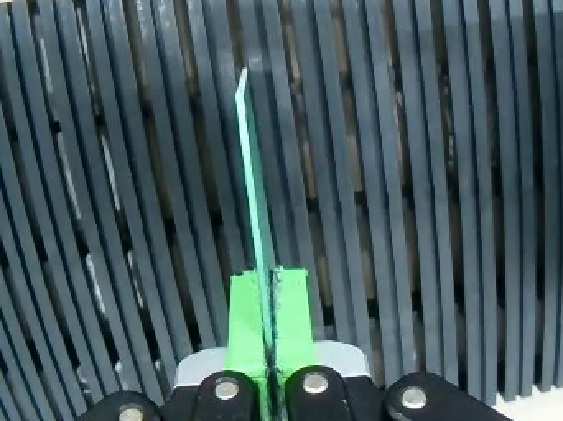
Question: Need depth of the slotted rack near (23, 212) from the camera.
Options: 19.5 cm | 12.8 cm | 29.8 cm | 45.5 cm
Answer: 19.5 cm

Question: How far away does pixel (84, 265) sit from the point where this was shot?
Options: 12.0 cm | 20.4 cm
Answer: 20.4 cm

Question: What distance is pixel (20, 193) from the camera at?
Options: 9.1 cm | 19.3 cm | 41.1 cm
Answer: 19.3 cm

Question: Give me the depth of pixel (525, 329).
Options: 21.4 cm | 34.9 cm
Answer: 21.4 cm

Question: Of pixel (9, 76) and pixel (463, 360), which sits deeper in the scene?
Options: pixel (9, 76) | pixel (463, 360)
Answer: pixel (463, 360)

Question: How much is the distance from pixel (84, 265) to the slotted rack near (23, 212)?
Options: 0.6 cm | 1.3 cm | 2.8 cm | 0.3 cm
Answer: 2.8 cm

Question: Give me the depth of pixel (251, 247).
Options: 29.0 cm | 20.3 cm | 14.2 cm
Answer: 20.3 cm

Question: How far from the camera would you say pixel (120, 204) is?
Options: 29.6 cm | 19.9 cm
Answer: 19.9 cm

